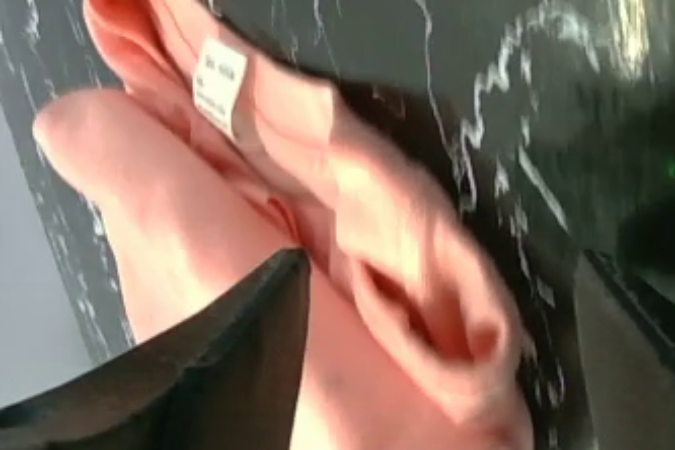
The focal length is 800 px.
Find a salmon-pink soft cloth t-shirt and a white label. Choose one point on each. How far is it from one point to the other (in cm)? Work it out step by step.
Salmon-pink soft cloth t-shirt: at (412, 430), depth ≈ 18.3 cm
White label: at (219, 76), depth ≈ 24.6 cm
Difference in the image plane ≈ 10.8 cm
Depth difference = 24.6 - 18.3 = 6.3 cm
Straight-line distance = √(difference in the image plane² + depth difference²) = √(10.8² + 6.3²) = 12.5 cm
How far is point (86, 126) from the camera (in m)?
0.284
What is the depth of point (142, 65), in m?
0.296
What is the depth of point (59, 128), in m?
0.289
